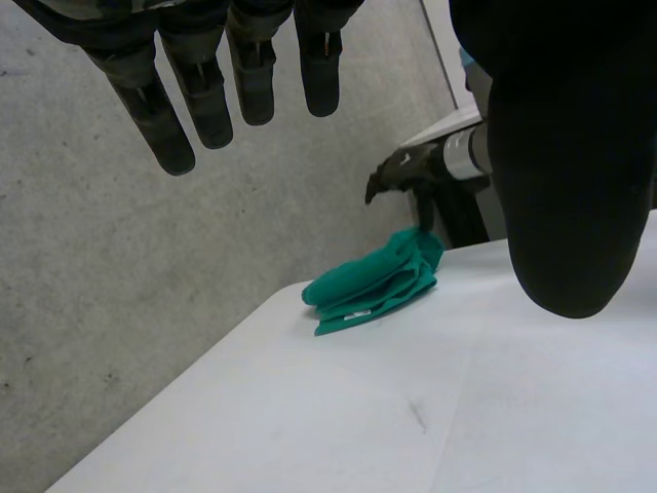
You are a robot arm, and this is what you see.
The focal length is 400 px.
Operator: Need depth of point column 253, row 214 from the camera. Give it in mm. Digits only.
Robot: 977
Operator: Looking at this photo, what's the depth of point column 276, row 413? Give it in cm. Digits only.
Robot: 48.4
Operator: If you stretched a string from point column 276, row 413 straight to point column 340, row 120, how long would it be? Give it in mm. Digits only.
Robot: 1124
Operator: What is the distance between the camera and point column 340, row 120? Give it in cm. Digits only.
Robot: 139.8
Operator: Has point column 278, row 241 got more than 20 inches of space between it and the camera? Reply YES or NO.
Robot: YES
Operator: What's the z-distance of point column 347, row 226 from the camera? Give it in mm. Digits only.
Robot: 1306
